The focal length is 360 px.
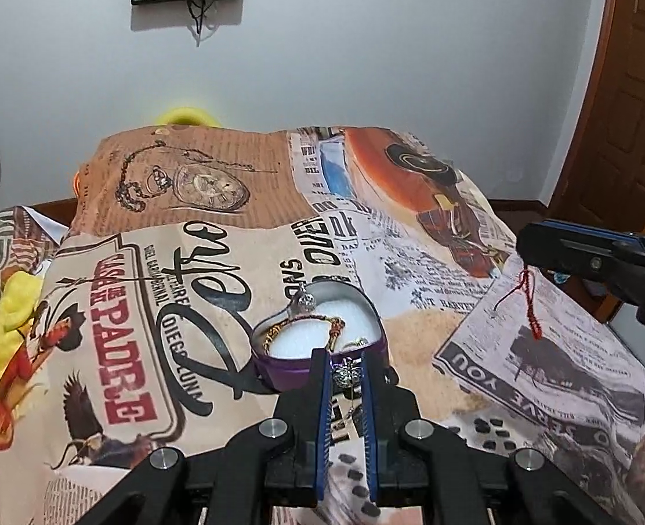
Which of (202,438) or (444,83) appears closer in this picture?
(202,438)

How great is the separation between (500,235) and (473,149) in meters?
1.31

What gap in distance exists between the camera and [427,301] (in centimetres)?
31.7

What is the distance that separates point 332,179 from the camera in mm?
694

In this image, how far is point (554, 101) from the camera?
159.6 cm

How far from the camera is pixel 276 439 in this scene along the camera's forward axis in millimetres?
76

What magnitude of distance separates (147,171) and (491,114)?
1.67 metres

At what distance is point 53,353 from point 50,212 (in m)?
0.68

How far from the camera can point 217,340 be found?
0.935 ft

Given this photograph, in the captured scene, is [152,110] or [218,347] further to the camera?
[152,110]

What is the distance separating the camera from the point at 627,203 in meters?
1.34

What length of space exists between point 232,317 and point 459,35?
62.85 inches

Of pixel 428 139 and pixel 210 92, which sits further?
pixel 428 139

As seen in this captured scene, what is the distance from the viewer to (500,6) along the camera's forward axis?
1.21 m

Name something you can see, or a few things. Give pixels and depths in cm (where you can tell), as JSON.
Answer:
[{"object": "red cord", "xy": [531, 305]}, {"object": "newspaper-print blanket", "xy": [162, 302], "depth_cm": 29.5}, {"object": "wooden door", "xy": [644, 70]}, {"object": "small silver charm", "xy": [348, 373]}, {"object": "purple heart-shaped tin", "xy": [290, 363], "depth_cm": 23.3}]

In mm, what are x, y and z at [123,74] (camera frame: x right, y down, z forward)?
(-755, -698, 1049)

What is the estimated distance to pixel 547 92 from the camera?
1.55 metres

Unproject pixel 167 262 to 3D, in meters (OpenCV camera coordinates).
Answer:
(-0.175, -0.001, 0.377)
